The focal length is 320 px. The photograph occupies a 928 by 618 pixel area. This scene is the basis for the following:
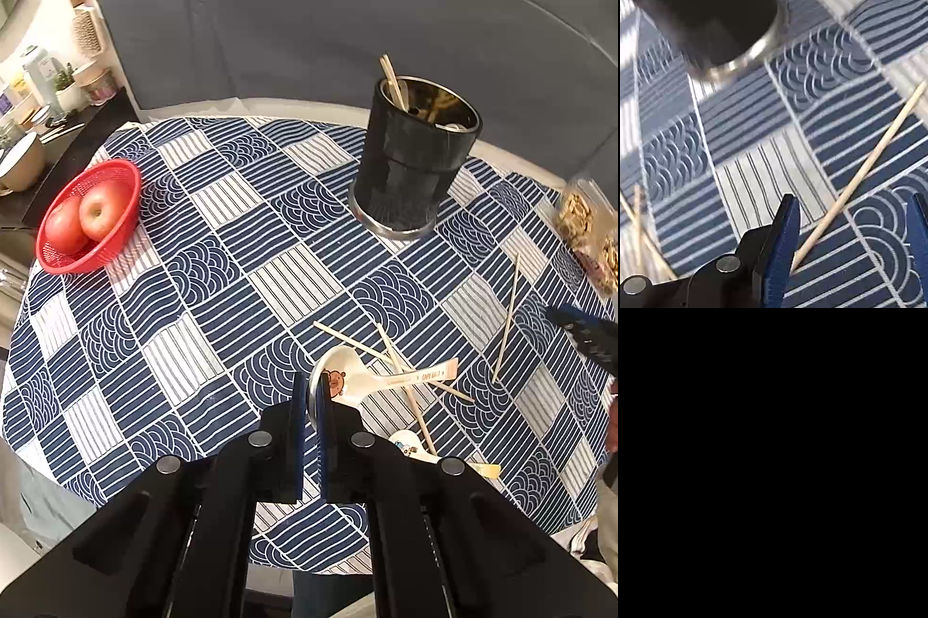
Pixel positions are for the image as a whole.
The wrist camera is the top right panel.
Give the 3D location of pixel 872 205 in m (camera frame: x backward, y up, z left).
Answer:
(-0.185, -0.031, -0.057)

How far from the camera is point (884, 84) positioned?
213 millimetres

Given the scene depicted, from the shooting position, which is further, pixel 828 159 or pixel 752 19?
pixel 752 19

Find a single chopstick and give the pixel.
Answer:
(868, 166)

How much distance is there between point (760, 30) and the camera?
0.263 m

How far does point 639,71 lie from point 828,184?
0.280 meters

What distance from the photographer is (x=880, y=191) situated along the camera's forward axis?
0.610 ft

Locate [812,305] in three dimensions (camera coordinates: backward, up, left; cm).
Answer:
(-17.8, -9.1, -1.9)

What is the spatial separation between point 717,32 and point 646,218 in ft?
0.539

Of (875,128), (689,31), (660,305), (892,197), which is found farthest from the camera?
(689,31)

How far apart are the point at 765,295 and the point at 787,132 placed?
164 millimetres

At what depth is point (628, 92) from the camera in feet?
1.156

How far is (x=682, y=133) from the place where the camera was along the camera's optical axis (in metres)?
0.280

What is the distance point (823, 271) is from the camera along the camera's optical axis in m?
0.183

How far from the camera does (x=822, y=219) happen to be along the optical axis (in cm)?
19.6

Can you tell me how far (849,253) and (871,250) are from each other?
0.043 ft

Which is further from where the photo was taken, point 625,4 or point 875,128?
point 625,4

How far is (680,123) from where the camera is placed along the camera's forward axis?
0.286m
